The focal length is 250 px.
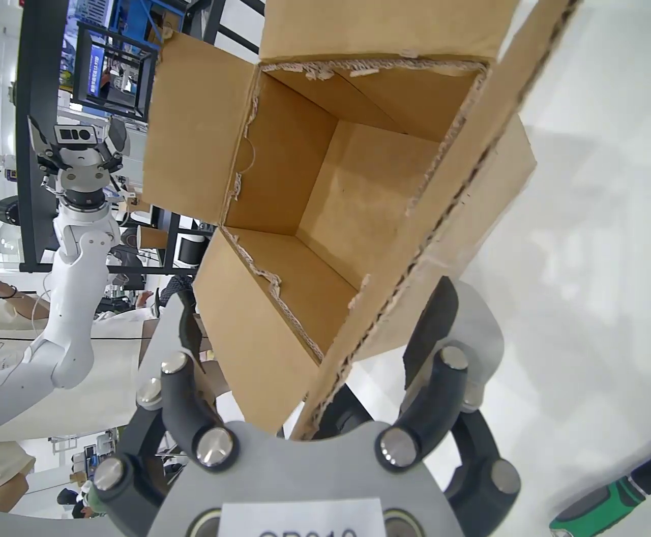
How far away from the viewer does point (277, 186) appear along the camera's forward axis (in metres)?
0.410

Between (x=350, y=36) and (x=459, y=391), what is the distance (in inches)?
10.05

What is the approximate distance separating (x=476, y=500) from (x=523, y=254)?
0.251 metres

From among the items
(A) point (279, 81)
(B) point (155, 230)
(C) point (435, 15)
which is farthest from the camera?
(B) point (155, 230)

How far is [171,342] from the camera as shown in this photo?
0.091 metres

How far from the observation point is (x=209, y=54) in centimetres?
28.4

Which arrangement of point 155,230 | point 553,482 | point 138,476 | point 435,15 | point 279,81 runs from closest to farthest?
point 138,476
point 435,15
point 553,482
point 279,81
point 155,230

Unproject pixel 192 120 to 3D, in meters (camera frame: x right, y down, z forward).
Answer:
(-0.166, -0.193, 0.310)

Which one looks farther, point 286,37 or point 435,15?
point 286,37

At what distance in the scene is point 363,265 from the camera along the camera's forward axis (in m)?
0.368

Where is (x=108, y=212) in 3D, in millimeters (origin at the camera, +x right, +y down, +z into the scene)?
(-400, -105, 449)

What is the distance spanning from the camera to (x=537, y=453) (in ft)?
0.718

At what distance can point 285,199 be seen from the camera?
1.413 feet

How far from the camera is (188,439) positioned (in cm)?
6.1

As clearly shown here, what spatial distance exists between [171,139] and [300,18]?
0.209 meters

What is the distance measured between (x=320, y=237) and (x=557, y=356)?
1.115 feet

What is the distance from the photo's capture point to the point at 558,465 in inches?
8.06

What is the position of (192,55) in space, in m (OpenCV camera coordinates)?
(-0.154, -0.259, 0.278)

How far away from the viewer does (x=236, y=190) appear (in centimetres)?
37.9

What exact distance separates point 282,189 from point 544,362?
16.07 inches

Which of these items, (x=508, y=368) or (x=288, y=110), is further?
(x=288, y=110)

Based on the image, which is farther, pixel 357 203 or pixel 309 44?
pixel 357 203

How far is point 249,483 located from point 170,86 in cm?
39.2
